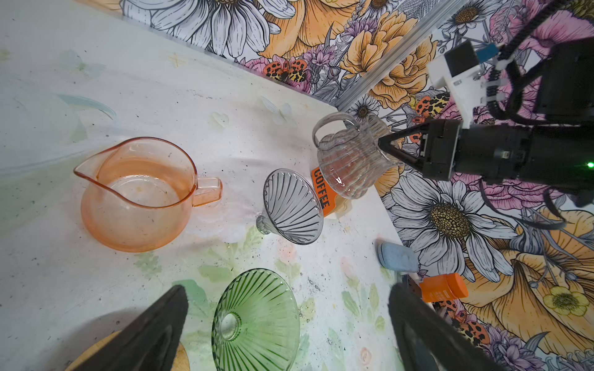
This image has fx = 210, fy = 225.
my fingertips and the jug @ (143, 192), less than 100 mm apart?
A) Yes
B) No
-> B
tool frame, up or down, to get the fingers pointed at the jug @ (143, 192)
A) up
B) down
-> B
